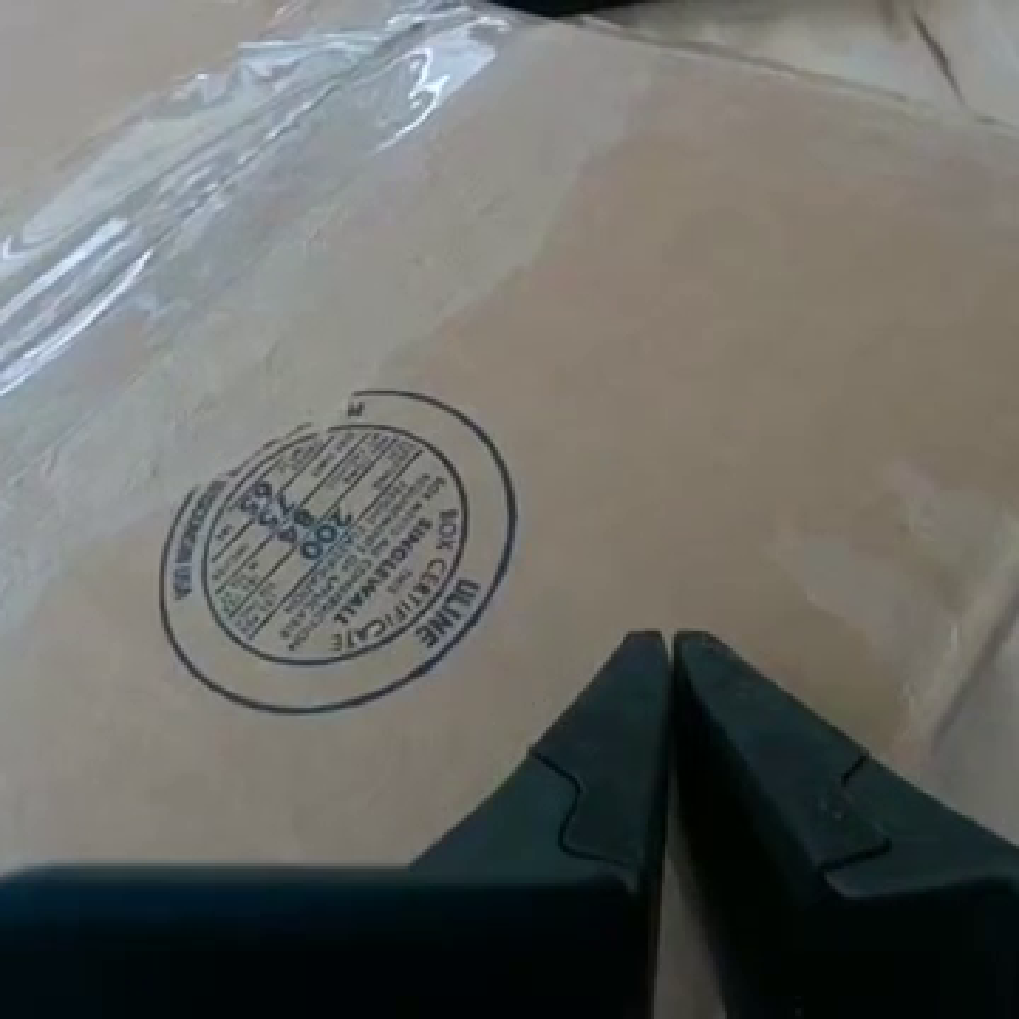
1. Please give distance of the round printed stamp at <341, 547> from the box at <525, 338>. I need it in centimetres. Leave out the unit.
4.4
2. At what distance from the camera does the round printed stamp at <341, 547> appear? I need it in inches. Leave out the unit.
5.2
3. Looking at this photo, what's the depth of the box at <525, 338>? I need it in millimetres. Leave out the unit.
147
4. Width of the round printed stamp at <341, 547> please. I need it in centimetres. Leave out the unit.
5.2
